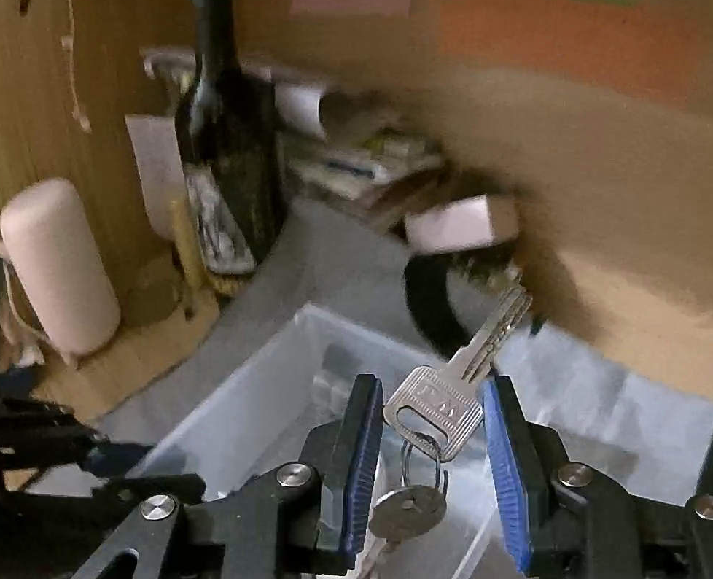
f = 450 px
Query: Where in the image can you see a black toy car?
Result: I don't see the black toy car anywhere in the frame.
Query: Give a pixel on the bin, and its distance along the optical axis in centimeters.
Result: (266, 381), 27.2 cm
